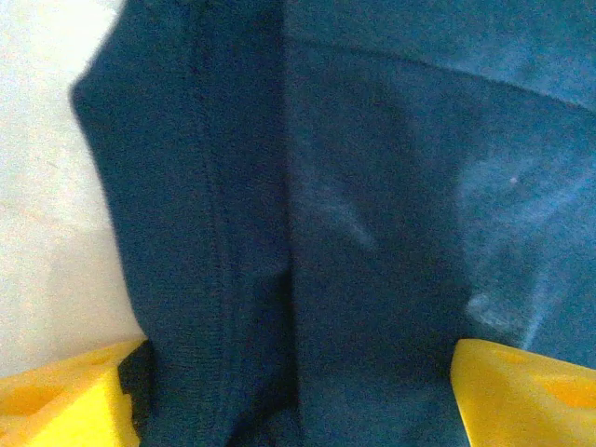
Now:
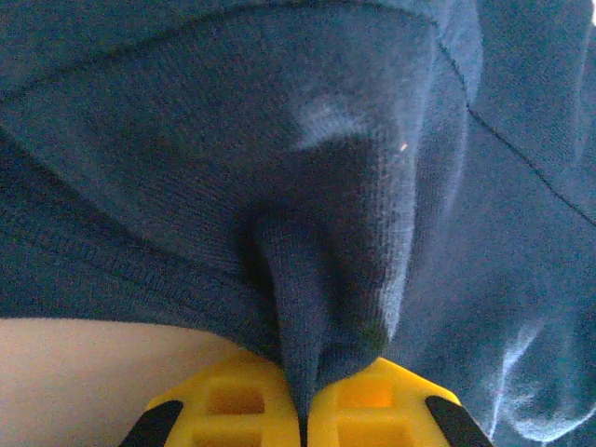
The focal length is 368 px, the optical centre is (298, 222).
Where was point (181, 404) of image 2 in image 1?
on the gripper
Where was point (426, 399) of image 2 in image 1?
on the gripper
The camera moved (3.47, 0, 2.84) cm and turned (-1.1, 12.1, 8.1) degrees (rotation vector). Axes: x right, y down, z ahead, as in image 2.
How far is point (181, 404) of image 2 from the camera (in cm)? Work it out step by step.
In image 1: it moves with the camera, so can't triangulate
Estimated depth: about 6.3 cm
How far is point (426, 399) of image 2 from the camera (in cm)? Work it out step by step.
In image 1: it moves with the camera, so can't triangulate
Estimated depth: about 6.3 cm
